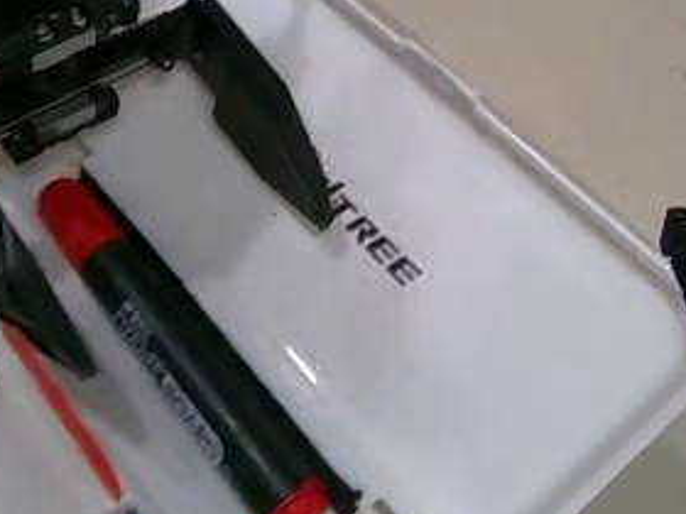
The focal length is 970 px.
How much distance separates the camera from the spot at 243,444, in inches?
roughly 9.7 inches
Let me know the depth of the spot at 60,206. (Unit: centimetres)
roughly 27.8 centimetres
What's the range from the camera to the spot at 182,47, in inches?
roughly 11.1 inches
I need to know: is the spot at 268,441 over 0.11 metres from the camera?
yes
